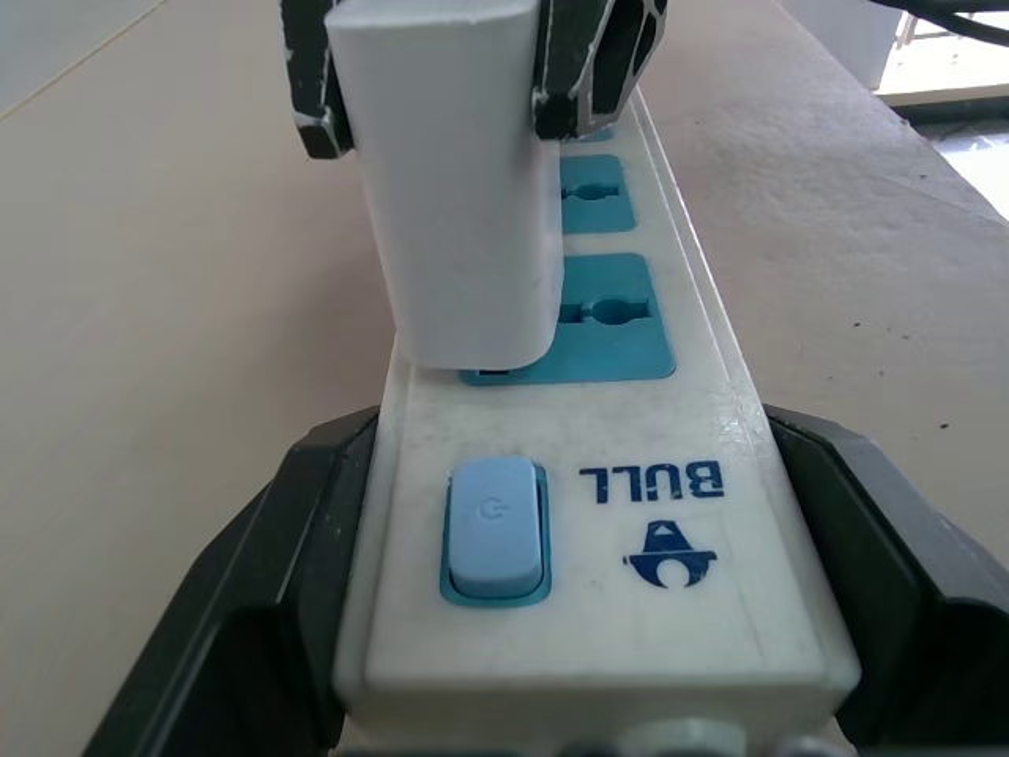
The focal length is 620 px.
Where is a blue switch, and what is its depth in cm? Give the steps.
Position in the image: (497, 525)
Edge pixels: (446, 529), (541, 529)
Span in the image = 541 - 446 = 95 px
Physical span: about 1.1 cm
Depth = focal length * physical span / span in the image = 620 * 1.1 / 95 = 7.2 cm
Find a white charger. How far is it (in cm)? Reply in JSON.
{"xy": [454, 172], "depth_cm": 6.6}
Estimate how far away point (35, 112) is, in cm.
29.0
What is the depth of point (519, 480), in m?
0.079
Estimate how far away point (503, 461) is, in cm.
8.1
